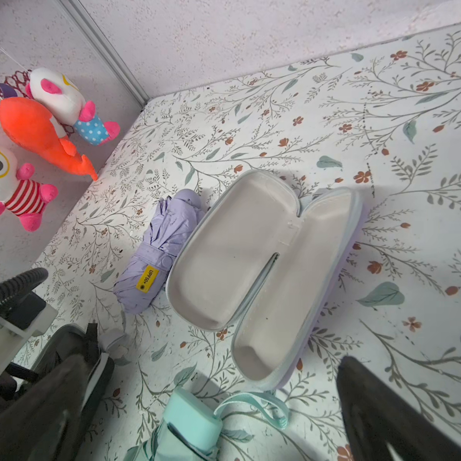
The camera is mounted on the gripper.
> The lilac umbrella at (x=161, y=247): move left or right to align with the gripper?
Right.
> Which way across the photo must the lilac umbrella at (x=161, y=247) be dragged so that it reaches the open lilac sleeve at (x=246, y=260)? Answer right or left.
Right.
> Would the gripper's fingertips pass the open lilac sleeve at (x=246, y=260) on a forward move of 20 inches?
Yes.
